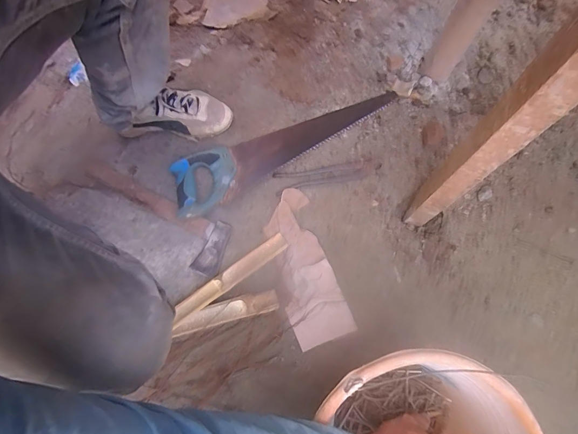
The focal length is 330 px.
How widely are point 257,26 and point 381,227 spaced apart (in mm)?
608

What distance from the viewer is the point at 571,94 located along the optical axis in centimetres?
28.2

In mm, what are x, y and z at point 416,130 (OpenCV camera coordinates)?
(266, -182, 692)

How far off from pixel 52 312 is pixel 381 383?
1.567 feet

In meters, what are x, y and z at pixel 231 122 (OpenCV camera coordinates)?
(-0.121, -0.197, 0.689)

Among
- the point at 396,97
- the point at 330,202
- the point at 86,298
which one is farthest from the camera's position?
the point at 396,97

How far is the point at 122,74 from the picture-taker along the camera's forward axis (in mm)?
470

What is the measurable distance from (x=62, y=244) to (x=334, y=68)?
648mm

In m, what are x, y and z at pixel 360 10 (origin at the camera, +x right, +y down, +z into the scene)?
(0.192, -0.550, 0.880)

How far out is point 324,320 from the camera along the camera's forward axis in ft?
1.949

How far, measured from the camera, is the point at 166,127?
66.6cm

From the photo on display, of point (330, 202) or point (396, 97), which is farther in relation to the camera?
point (396, 97)

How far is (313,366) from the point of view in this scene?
591mm

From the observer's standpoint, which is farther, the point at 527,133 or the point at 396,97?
the point at 396,97

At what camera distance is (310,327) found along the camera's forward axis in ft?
1.958

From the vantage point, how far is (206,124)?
2.197 feet

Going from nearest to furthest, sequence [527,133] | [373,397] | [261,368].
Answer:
[527,133] → [373,397] → [261,368]

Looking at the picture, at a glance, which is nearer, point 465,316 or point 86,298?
point 86,298

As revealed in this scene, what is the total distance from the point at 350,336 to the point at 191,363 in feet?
0.937

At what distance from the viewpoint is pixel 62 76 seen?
3.181ft

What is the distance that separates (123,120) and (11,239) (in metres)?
0.329

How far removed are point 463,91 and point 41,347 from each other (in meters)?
0.914

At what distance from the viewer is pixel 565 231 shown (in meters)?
0.644
